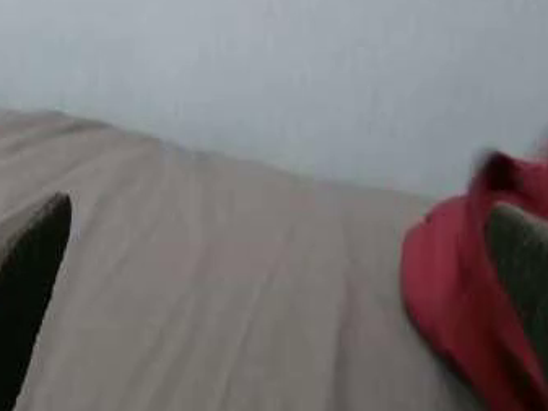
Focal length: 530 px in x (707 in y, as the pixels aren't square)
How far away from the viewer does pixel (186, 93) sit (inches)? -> Pixel (186, 93) sits about 31.8 inches away.
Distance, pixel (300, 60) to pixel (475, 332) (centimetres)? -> Somewhere around 44.4 centimetres.
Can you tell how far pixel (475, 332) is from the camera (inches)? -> Estimated at 15.2 inches.
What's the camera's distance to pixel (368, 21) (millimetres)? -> That's 723 millimetres.
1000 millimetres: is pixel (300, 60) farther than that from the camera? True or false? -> false
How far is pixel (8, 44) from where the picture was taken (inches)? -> That's 33.9 inches.
